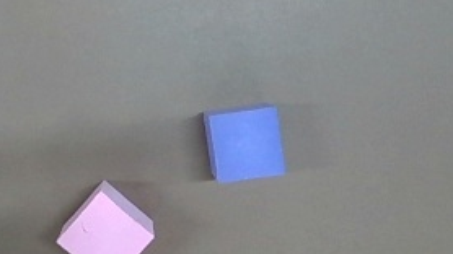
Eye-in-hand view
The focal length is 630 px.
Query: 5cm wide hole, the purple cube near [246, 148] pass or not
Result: no
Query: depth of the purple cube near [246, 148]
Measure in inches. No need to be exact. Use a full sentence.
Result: The purple cube near [246, 148] has a depth from the camera of 21in.
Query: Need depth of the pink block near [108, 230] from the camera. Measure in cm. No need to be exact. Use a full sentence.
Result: The z-distance from the camera to the pink block near [108, 230] is 55cm.
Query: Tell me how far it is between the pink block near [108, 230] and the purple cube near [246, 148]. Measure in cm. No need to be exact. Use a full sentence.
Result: A string stretched from the pink block near [108, 230] to the purple cube near [246, 148] would measure 14cm.
